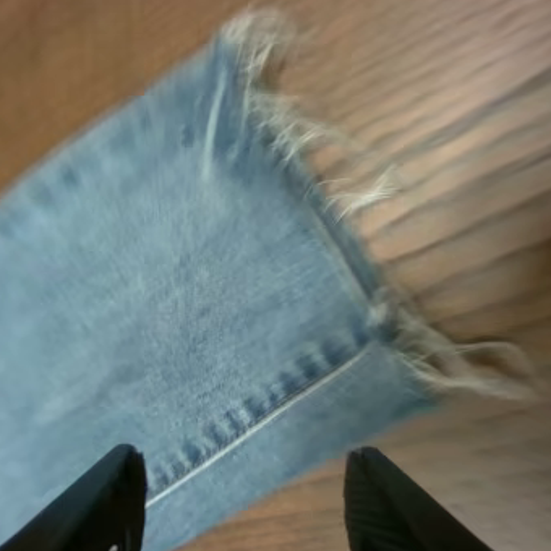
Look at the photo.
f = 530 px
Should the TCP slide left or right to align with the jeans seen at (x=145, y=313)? Left
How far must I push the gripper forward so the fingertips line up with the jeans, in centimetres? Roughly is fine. 9 centimeters
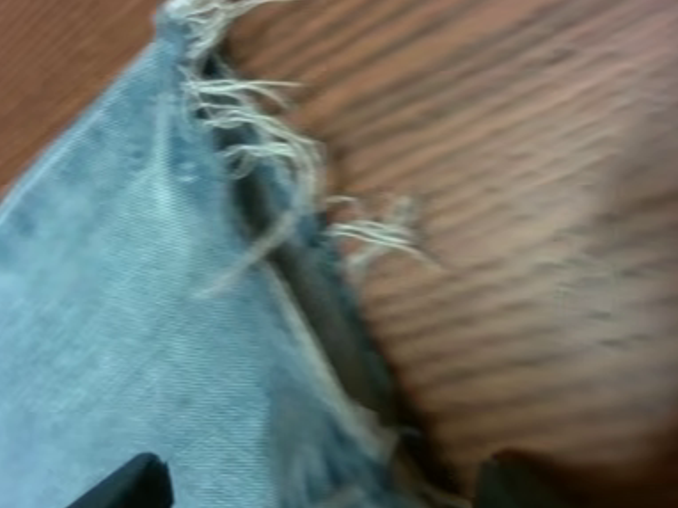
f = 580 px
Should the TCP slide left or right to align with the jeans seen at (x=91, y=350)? Left
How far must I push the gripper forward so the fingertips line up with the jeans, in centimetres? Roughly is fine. 6 centimeters
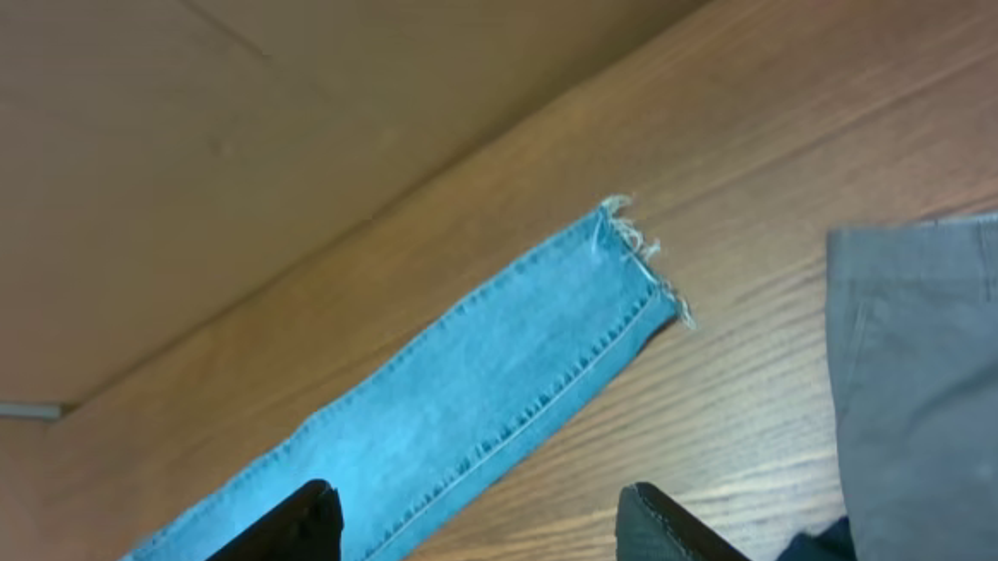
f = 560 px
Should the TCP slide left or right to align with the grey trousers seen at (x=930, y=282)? Right
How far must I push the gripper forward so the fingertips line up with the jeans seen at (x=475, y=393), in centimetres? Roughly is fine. 36 centimeters
